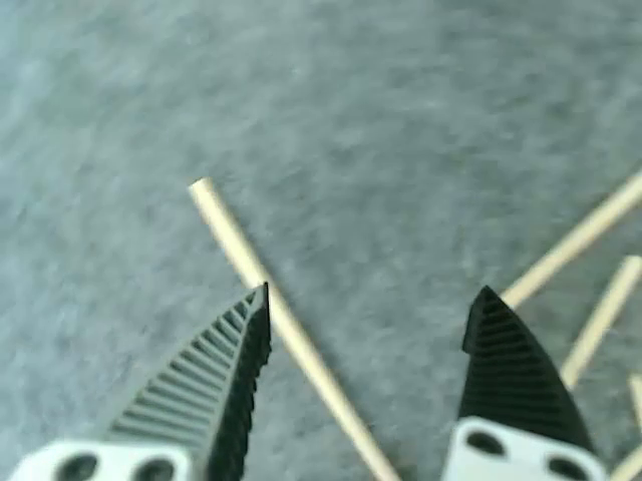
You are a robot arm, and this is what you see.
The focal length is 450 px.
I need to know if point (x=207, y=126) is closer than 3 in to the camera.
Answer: no
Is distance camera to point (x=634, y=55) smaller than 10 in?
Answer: yes
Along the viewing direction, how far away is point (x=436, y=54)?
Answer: 5.7 in
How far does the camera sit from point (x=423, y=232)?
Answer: 6.0 in
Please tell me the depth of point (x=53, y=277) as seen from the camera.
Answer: 5.9 in
